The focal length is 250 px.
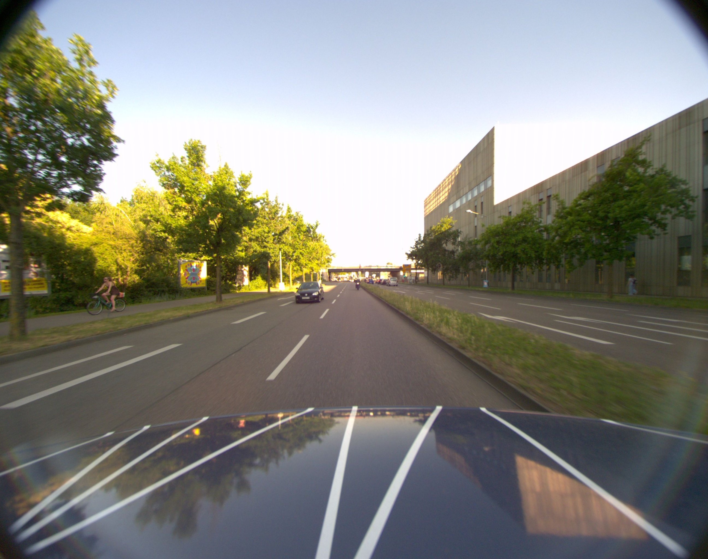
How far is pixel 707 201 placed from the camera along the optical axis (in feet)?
55.7

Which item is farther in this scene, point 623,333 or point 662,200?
point 662,200

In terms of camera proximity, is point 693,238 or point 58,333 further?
point 693,238

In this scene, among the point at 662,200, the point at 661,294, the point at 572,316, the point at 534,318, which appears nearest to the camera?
the point at 534,318

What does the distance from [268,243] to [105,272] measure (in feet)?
41.8

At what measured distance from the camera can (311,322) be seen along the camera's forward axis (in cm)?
973

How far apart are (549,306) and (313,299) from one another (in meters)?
13.5

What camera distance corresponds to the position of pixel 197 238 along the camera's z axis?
1449cm

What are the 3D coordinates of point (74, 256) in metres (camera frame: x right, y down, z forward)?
(-15.98, -1.46, 14.15)

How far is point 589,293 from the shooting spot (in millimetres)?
21431

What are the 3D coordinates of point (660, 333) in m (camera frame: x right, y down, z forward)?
(8.64, 1.46, 7.04)

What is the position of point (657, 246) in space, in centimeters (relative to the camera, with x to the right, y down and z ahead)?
(2378, -283, 1955)

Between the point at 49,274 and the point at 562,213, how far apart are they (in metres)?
32.9

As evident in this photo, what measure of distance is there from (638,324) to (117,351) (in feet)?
52.1

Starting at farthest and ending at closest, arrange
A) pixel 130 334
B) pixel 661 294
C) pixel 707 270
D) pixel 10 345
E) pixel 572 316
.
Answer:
pixel 661 294 > pixel 707 270 > pixel 572 316 > pixel 130 334 > pixel 10 345

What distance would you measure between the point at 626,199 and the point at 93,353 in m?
27.9

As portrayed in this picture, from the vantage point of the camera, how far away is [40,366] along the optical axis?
17.5 ft

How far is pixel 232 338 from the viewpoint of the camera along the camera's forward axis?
7340 millimetres

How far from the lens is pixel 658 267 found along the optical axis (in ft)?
64.3

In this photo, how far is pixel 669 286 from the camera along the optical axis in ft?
61.9

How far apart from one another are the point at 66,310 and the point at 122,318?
6.78 m

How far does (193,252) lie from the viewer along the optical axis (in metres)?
14.6

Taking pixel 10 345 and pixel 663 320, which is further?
pixel 663 320
